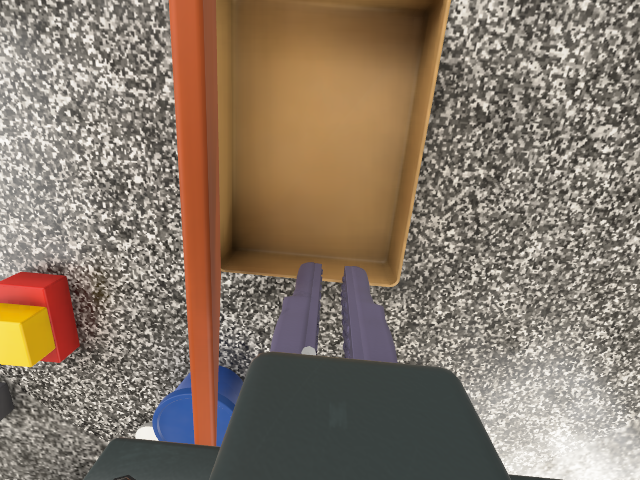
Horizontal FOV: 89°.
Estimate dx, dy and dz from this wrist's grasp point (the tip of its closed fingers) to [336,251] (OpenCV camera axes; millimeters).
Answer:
(10, -9, 151)

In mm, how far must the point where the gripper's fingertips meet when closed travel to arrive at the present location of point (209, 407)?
79

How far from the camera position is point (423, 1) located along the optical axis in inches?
9.18

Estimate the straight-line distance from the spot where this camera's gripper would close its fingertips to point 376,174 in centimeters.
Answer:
15.6

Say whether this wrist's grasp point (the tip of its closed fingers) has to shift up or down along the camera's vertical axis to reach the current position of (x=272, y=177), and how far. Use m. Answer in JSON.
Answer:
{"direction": "up", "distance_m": 0.078}

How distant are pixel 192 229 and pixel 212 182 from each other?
0.032 metres

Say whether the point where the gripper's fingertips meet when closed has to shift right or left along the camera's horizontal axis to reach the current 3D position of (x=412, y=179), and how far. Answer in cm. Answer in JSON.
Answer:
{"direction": "right", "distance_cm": 6.7}

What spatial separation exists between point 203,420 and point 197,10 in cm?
13.3

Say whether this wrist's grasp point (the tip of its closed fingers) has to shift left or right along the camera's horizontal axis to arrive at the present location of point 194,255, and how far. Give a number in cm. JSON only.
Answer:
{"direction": "left", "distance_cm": 4.5}

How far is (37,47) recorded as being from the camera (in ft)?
0.894

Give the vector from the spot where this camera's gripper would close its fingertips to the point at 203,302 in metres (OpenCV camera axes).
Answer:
(-0.044, 0.000, -0.061)

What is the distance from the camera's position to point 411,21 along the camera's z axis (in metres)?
0.254

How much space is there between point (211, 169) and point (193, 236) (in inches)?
1.18

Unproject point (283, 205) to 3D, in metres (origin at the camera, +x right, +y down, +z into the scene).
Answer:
(-0.035, -0.033, 0.305)

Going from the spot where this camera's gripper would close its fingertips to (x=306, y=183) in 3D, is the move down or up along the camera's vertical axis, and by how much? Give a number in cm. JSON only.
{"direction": "up", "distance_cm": 7.2}

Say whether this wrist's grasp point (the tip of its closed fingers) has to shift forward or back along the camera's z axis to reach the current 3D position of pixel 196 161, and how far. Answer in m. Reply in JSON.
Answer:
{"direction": "back", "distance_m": 0.076}

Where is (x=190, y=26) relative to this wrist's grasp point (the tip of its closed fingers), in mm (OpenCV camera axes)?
(-38, -73, -87)

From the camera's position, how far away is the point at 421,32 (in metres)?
0.255

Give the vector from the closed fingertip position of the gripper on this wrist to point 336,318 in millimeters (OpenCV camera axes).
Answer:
(12, 64, 181)

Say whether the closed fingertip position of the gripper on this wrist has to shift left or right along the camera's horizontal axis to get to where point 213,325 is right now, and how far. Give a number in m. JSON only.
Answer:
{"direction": "left", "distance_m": 0.045}
